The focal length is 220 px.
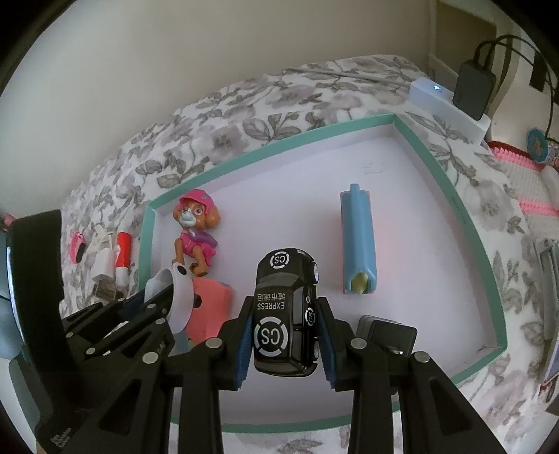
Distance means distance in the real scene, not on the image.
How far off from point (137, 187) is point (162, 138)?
0.116 metres

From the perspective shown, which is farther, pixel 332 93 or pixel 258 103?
pixel 258 103

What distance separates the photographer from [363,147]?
0.190 meters

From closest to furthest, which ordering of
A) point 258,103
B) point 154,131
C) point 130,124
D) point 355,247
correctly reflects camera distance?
point 355,247, point 258,103, point 154,131, point 130,124

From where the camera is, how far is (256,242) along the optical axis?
0.186 metres

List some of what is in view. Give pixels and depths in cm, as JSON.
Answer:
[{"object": "dark small box", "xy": [393, 335], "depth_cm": 8.9}, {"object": "black toy car", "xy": [287, 314], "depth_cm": 9.5}]

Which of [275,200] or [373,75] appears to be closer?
[275,200]

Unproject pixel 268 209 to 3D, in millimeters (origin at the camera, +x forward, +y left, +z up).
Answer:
(194, 14, 33)

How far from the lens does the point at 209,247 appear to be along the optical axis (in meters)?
0.177

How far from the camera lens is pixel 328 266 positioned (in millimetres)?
162

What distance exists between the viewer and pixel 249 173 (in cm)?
21.0

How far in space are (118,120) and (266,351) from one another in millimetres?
625

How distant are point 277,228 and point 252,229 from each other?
24mm

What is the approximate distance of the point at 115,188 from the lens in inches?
12.65

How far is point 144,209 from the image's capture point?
0.260 metres

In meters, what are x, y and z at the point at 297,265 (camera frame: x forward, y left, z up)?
(0.111, -0.007, -0.010)

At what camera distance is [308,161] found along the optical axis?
20.1cm

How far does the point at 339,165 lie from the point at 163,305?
194mm
